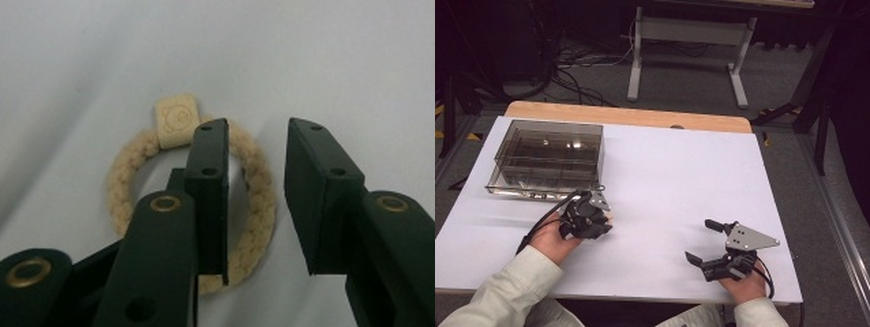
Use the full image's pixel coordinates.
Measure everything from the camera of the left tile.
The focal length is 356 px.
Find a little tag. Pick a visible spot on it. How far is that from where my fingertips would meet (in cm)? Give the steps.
Where the fingertips would meet: at (263, 168), depth: about 11.2 cm
Little tag: at (177, 119), depth: about 11.9 cm
Forward = object depth - fingertip depth = 11.9 - 11.2 = 0.7 cm
Right of the fingertips: about -2.8 cm
Down from the fingertips: about -1.6 cm
Total distance = sqrt(forward^2 + right^2 + down^2) = sqrt(0.7^2 + (-2.8)^2 + (-1.6)^2) = 3.3 cm
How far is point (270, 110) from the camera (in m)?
0.125
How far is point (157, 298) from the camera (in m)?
0.052
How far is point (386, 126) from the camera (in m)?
0.122
